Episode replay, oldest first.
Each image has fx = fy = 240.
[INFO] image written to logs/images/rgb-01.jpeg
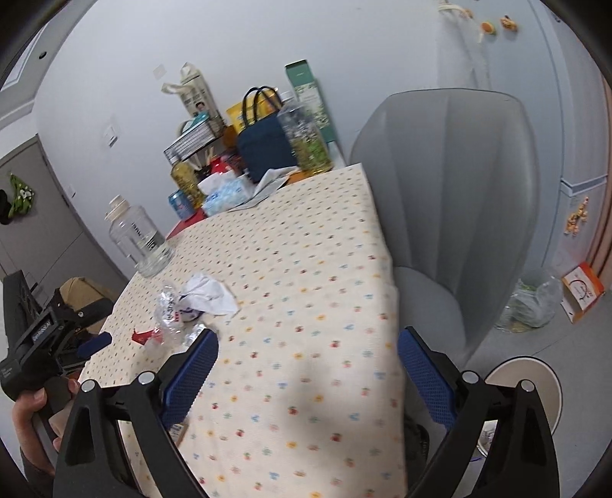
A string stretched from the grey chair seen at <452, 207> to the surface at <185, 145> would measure 956 mm.
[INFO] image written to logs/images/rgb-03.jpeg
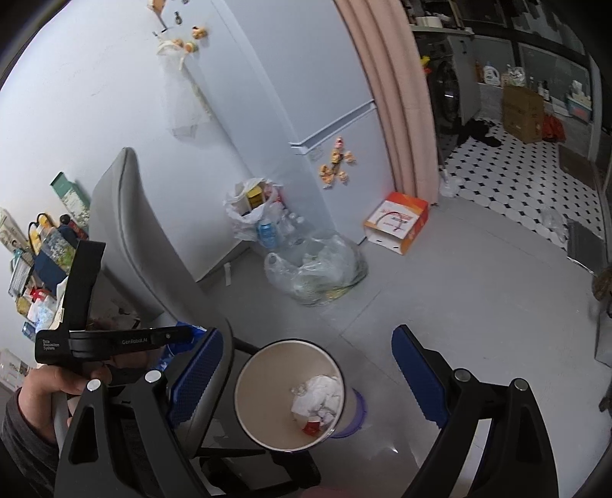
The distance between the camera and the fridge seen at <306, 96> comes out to 633 mm.
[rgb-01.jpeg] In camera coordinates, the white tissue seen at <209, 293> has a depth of 317 mm.
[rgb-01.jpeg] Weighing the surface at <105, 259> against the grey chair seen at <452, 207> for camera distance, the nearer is the grey chair seen at <452, 207>.
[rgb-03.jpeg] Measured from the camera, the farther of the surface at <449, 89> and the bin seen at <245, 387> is the surface at <449, 89>.
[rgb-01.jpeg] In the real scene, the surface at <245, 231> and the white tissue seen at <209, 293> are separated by 189 mm, point to point.
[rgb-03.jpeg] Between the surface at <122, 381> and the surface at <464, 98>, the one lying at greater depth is the surface at <464, 98>.
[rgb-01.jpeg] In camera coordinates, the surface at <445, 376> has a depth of 65 mm.
